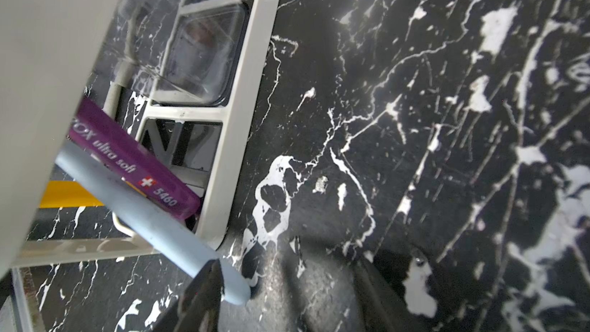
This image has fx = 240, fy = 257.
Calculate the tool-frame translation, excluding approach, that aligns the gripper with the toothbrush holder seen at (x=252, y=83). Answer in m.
The gripper should go 0.022 m to the left and 0.048 m up.
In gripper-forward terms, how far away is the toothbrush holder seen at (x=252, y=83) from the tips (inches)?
3.0 in or so.
